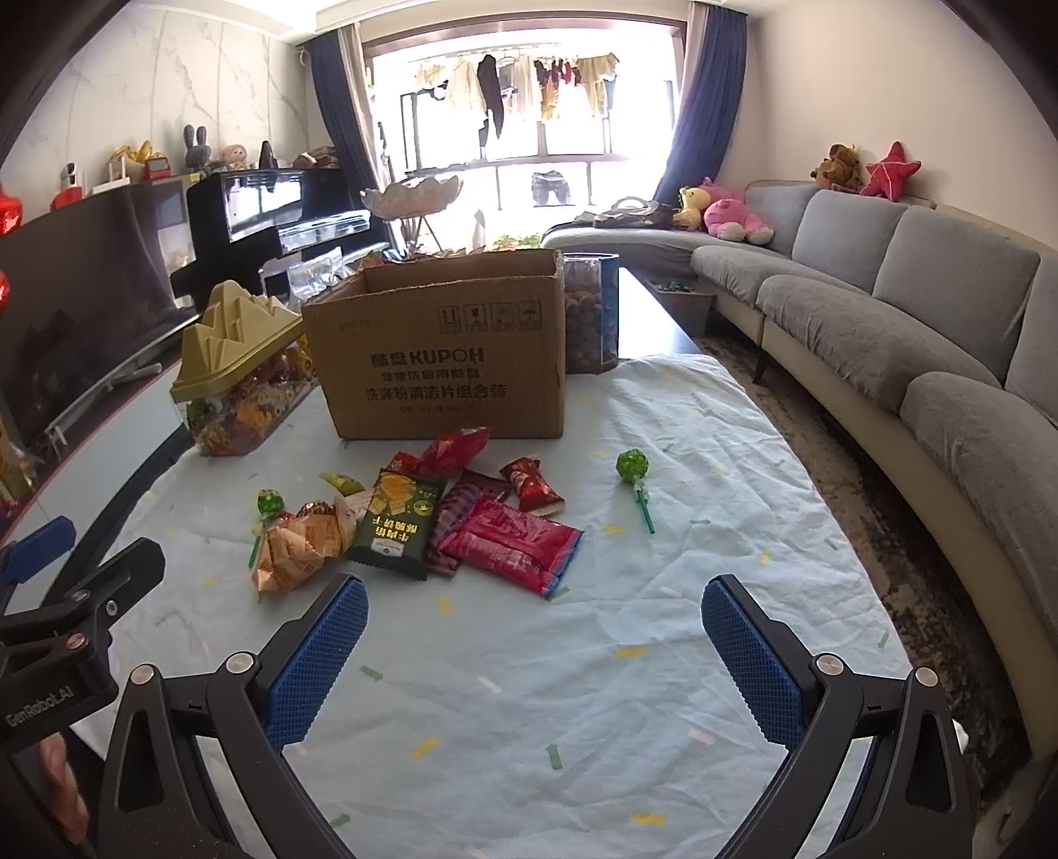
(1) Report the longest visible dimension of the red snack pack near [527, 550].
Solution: Probably 7.3cm.
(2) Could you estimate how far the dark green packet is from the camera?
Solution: Looks like 25.3cm.
